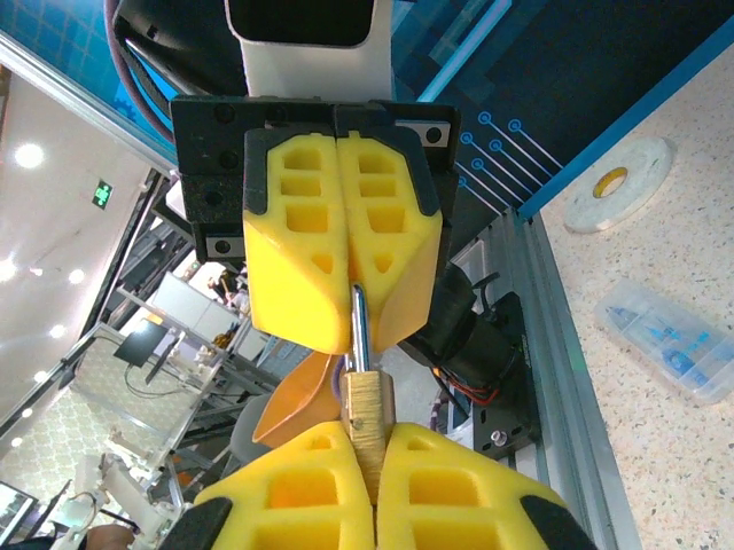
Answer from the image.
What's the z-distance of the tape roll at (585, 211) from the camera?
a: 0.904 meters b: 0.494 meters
b: 0.494 meters

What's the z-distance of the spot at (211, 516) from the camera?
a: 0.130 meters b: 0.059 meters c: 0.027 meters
b: 0.059 meters

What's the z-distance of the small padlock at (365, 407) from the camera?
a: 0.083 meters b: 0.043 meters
a: 0.083 meters

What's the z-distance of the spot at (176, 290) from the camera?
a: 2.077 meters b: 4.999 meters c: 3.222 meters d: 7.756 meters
b: 4.999 meters

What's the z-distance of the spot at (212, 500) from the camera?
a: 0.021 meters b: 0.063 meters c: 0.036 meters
b: 0.063 meters

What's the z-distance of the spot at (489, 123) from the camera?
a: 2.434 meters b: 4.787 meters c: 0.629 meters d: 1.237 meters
c: 0.629 meters

